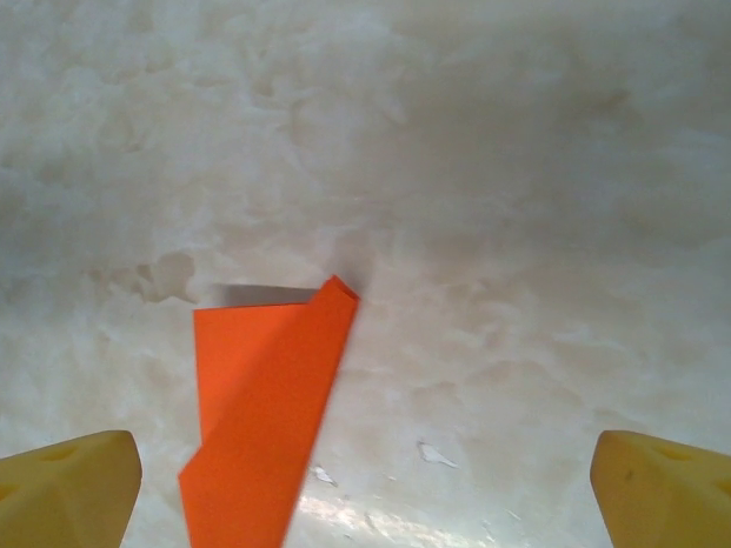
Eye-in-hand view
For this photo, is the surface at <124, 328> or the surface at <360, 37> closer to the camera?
The surface at <360, 37> is in front.
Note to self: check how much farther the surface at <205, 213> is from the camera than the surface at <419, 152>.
Estimated 3.9 centimeters.
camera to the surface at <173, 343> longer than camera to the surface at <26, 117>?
No.
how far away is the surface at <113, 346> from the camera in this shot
Looks like 25.5 centimeters.
